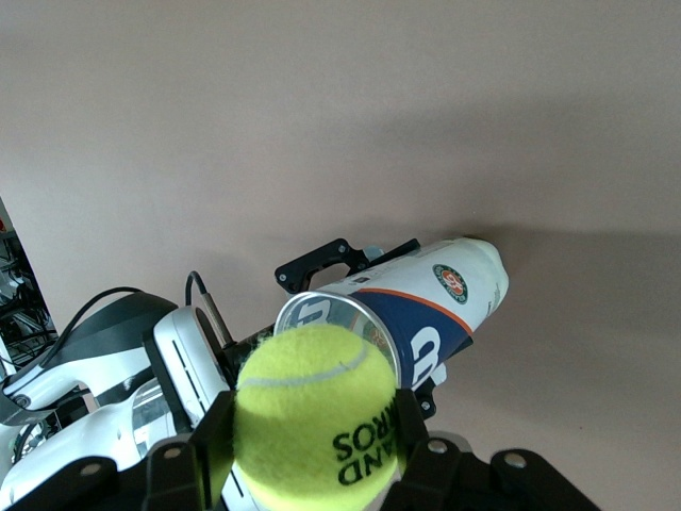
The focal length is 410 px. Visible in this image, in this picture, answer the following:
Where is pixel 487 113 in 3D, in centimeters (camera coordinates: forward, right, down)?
(32.1, 11.3, -11.3)

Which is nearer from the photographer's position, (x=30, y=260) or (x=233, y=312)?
(x=233, y=312)

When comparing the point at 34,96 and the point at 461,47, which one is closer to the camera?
the point at 461,47

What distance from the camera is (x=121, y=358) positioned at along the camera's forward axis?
0.36 m

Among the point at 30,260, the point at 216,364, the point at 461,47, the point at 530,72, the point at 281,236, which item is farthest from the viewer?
the point at 30,260

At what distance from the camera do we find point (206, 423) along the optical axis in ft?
0.43

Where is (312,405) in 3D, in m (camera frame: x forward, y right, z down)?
(0.131, -0.010, 0.047)

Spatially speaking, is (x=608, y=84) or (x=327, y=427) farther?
(x=608, y=84)

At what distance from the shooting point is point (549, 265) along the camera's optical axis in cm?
33.1

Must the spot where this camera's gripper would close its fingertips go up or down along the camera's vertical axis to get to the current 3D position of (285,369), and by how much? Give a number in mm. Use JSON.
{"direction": "up", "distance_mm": 21}

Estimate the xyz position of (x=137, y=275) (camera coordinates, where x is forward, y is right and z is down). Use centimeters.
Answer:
(76.9, -38.5, 3.4)

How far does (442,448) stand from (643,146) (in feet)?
0.88

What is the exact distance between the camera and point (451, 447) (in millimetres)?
112

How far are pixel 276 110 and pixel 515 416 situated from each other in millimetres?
397

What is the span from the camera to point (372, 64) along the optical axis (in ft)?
1.19

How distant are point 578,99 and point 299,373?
0.898 feet

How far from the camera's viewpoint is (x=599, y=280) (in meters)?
0.31

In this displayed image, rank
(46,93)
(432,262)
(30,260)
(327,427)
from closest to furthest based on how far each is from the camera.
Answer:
(327,427), (432,262), (46,93), (30,260)

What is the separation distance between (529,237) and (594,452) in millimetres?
205

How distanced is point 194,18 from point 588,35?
16.09 inches

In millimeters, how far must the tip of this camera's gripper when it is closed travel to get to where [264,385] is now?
34

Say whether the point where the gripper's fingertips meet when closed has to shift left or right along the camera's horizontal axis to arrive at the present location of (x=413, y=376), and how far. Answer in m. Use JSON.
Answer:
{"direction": "right", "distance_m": 0.046}

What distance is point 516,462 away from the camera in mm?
103

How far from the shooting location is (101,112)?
653mm

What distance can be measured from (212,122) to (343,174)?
203 mm

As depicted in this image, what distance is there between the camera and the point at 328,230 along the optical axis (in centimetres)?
45.5

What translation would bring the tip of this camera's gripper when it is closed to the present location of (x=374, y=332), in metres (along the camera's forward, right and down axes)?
(0.039, 0.026, -0.023)
